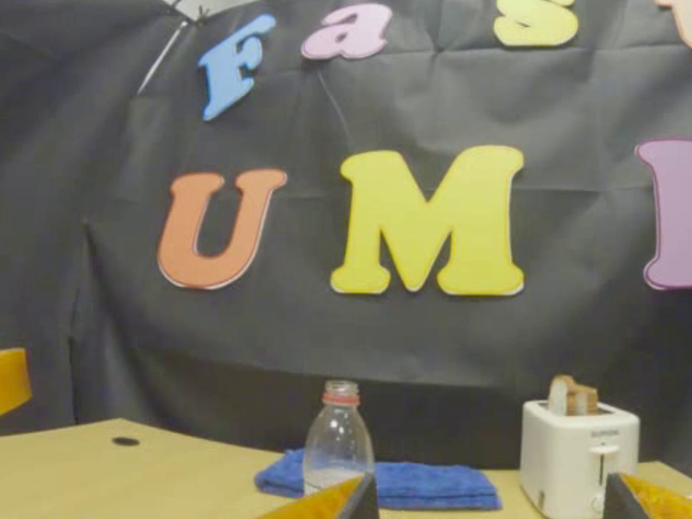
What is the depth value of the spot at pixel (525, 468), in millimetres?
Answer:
From the lens, the spot at pixel (525, 468) is about 589 millimetres away.
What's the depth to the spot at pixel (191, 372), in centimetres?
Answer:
The camera sees the spot at pixel (191, 372) at a depth of 97.5 centimetres.
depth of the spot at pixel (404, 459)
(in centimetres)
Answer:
Seen from the camera, the spot at pixel (404, 459) lies at a depth of 76.1 centimetres.
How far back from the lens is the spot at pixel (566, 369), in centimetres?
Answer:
The estimated depth of the spot at pixel (566, 369) from the camera is 66.9 centimetres.
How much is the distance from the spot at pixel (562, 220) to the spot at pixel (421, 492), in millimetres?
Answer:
The Euclidean distance from the spot at pixel (562, 220) to the spot at pixel (421, 492) measures 555 millimetres.
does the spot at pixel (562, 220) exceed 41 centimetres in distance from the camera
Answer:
yep
